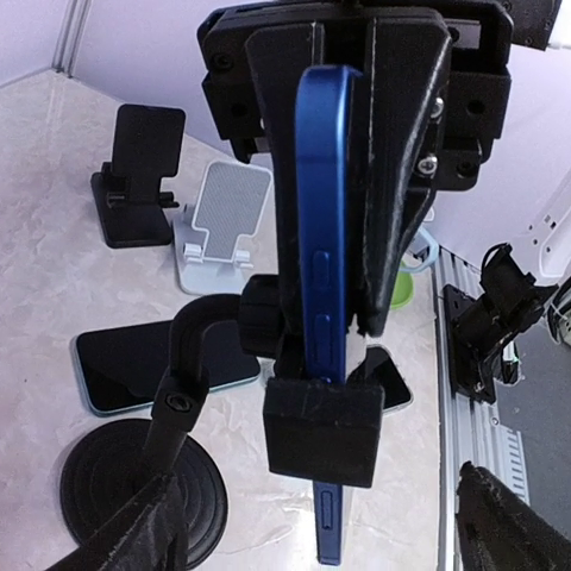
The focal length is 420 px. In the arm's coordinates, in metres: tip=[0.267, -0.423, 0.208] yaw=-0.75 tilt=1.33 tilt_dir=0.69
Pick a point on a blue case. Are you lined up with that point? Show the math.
Blue case: at (321, 115)
Spot straight below the gripper: (321, 494)
Offset right in the image ≈ -0.035 m
Offset up in the image ≈ 0.027 m
Image right, in the arm's axes = (cos(yaw), sin(yaw)) = (cos(-0.75), sin(-0.75)) = (0.732, -0.682)
Image up, in the arm's axes = (-sin(yaw), cos(yaw)) = (0.682, 0.732)
Move = offset right × image right + offset up × image up = -0.035 × (0.732, -0.682) + 0.027 × (0.682, 0.732) = (-0.007, 0.044) m
Target = tip + move = (0.267, -0.423) + (-0.007, 0.044) = (0.260, -0.379) m
Length of the move = √((-0.007)² + 0.044²) = 0.045 m
Lined up (within 0.02 m)? 0.045 ≥ 0.02, so no
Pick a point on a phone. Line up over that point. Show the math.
Phone: at (123, 359)
Spot straight below the gripper: (321, 494)
Offset right in the image ≈ -0.073 m
Offset up in the image ≈ 0.150 m
Image right, in the arm's axes = (cos(yaw), sin(yaw)) = (cos(-0.75), sin(-0.75)) = (0.732, -0.682)
Image up, in the arm's axes = (-sin(yaw), cos(yaw)) = (0.682, 0.732)
Move = offset right × image right + offset up × image up = -0.073 × (0.732, -0.682) + 0.150 × (0.682, 0.732) = (0.049, 0.160) m
Target = tip + move = (0.267, -0.423) + (0.049, 0.160) = (0.316, -0.263) m
Length of the move = √(0.049² + 0.160²) = 0.167 m
Already lined up (within 0.02 m)? 0.167 ≥ 0.02, so no
